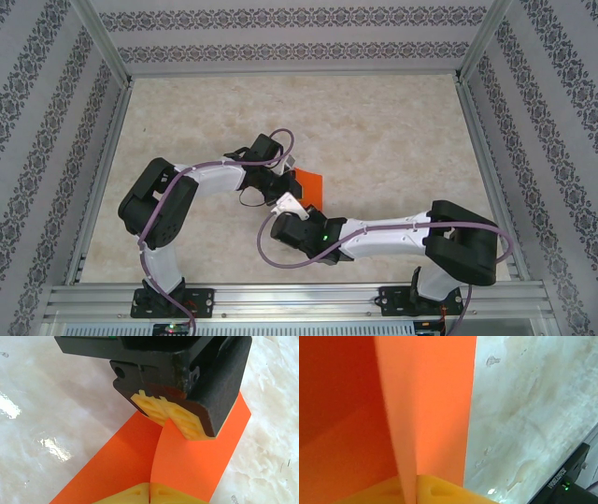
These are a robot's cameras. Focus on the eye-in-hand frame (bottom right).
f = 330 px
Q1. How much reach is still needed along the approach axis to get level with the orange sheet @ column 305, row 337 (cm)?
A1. 1.1 cm

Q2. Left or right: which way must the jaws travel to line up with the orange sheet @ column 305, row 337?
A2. Left

